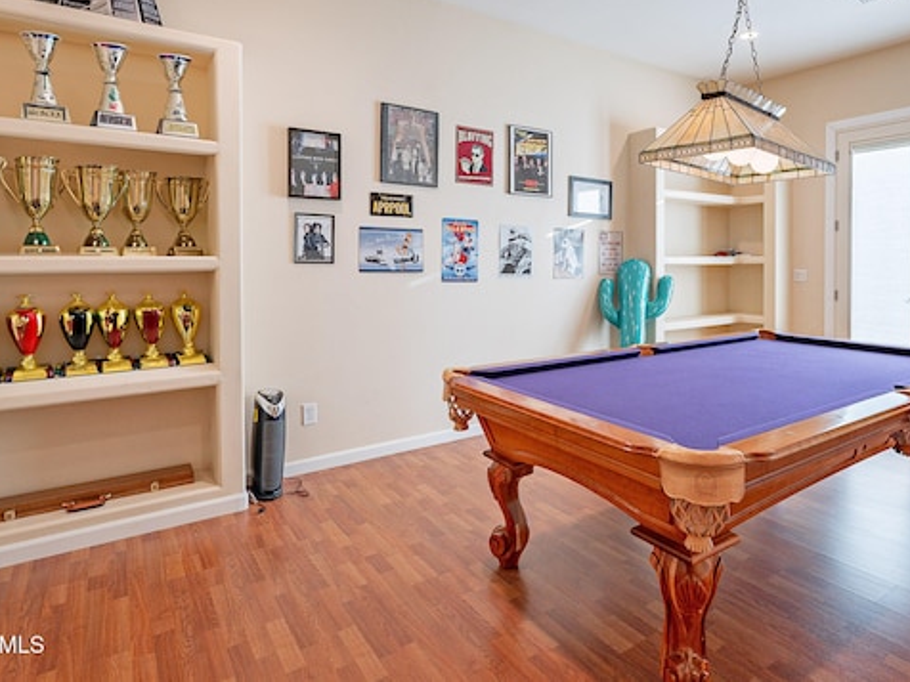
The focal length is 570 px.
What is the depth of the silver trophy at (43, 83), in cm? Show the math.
Opposite edges: (45, 32), (44, 120)
True span: about 38.7 cm
Apparent span = sqrt((45 - 44)^2 + (120 - 32)^2) = 88 px
Depth = focal length * true span / apparent span = 570 * 38.7 / 88 = 250.7 cm
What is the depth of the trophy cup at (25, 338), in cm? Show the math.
Opposite edges: (25, 295), (29, 380)
True span: about 38.2 cm
Apparent span = sqrt((29 - 25)^2 + (380 - 295)^2) = 85 px
Depth = focal length * true span / apparent span = 570 * 38.2 / 85 = 256.2 cm
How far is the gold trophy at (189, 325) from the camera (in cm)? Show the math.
Opposite edges: (183, 293), (192, 365)
True span: about 37.3 cm
Apparent span = sqrt((192 - 183)^2 + (365 - 293)^2) = 73 px
Depth = focal length * true span / apparent span = 570 * 37.3 / 73 = 291.2 cm
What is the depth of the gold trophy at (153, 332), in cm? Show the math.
Opposite edges: (148, 295), (154, 368)
True span: about 36.4 cm
Apparent span = sqrt((154 - 148)^2 + (368 - 295)^2) = 73 px
Depth = focal length * true span / apparent span = 570 * 36.4 / 73 = 284.2 cm
